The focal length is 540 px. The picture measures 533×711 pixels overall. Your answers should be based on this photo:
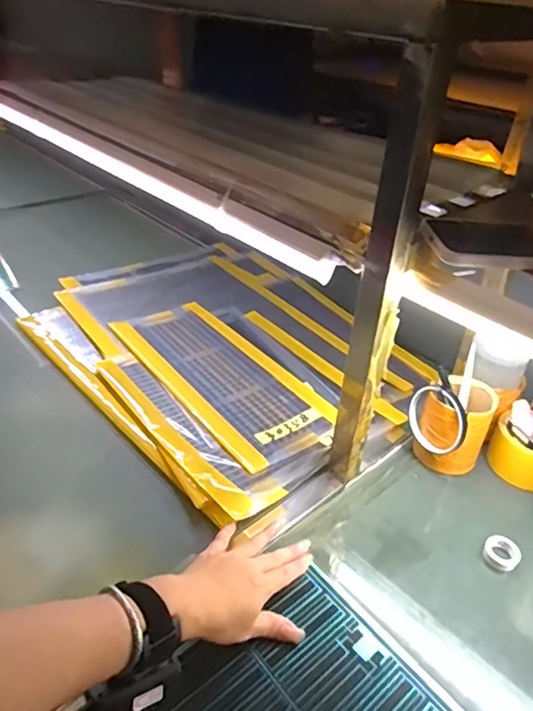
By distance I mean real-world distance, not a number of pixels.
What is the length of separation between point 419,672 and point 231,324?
0.59 meters

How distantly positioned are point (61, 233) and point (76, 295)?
323mm

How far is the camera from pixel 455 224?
1.920 feet

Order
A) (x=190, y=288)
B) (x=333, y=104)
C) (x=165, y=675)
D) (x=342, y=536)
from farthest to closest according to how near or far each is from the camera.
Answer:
(x=333, y=104), (x=190, y=288), (x=342, y=536), (x=165, y=675)

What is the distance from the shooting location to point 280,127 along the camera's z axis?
1029mm

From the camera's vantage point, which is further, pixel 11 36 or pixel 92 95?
pixel 11 36

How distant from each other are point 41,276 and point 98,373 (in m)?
0.51

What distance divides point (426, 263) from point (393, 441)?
0.29 m

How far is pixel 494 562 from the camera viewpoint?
0.58m

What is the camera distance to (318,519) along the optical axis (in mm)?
618

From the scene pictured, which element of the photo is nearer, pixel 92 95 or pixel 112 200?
pixel 92 95

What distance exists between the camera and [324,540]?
59.8cm

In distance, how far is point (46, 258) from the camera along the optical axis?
1186 millimetres

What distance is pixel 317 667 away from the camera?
19.01 inches

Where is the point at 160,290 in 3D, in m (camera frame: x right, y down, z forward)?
(-0.196, -0.120, 0.998)

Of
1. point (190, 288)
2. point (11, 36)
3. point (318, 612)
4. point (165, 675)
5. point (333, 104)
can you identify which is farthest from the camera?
point (333, 104)

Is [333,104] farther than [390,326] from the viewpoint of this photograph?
Yes

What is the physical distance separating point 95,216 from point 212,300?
39.6 centimetres

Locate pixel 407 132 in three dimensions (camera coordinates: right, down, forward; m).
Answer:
(0.111, -0.176, 0.425)

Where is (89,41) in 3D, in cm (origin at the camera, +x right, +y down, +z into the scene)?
(-43.8, -77.8, 133.1)

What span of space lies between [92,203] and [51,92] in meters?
0.24

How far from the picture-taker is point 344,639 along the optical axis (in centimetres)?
50.3

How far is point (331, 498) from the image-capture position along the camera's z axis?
2.105 ft
